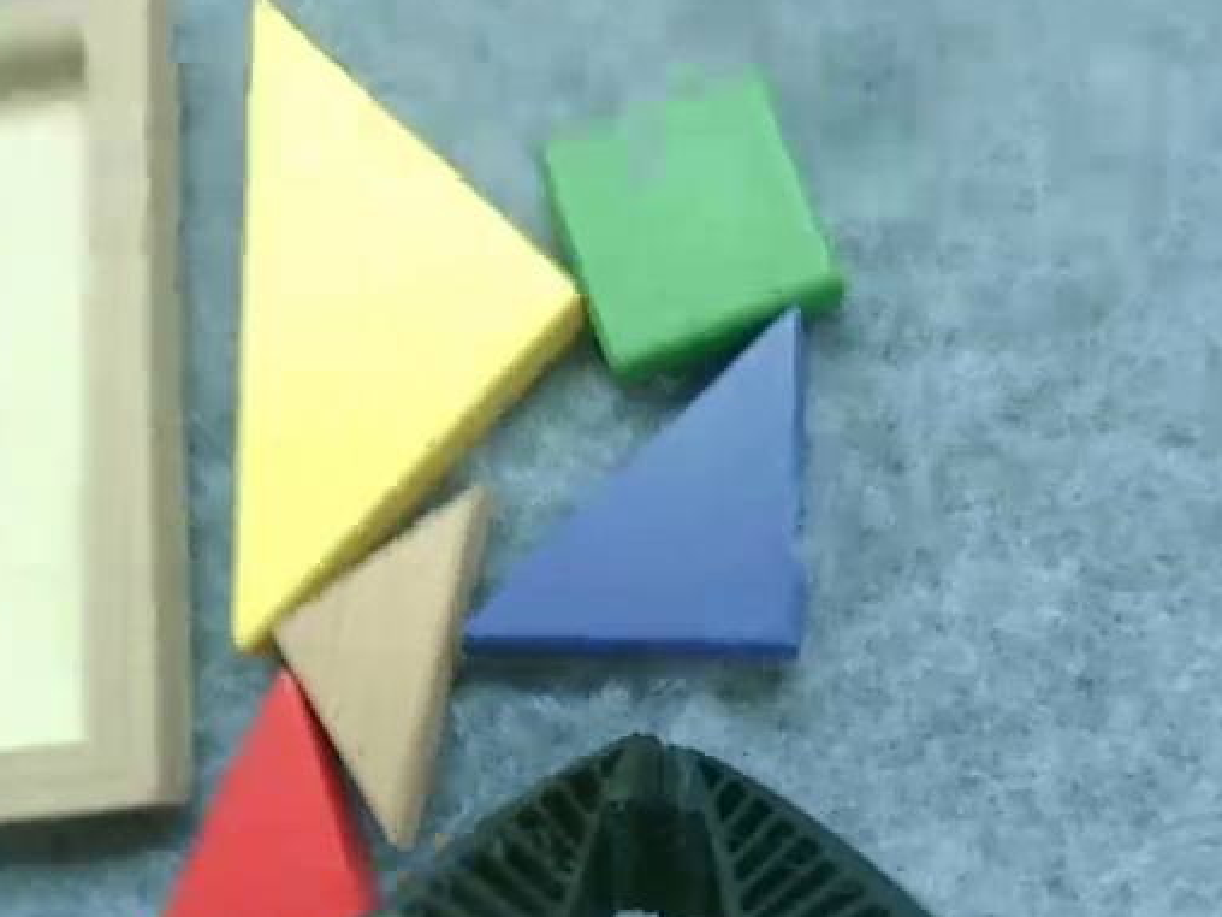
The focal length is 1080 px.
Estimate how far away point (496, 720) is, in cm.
15.2
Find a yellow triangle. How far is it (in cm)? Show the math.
Pixel: (402, 311)
Edges: (241, 320), (575, 331)
Apparent size = √((575 - 241)² + (331 - 320)²) = 334 px
True size ≈ 4.7 cm
Depth = focal length × true size / apparent size = 1080 × 4.7 / 334 = 15.2 cm
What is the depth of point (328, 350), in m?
0.153
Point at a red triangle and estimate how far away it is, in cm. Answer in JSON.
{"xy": [275, 882], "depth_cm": 14.1}
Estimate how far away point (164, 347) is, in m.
0.161
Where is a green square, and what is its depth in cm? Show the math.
Pixel: (691, 232)
Edges: (576, 269), (798, 183)
Apparent size = √((798 - 576)² + (269 - 183)²) = 238 px
True size ≈ 3.4 cm
Depth = focal length × true size / apparent size = 1080 × 3.4 / 238 = 15.4 cm
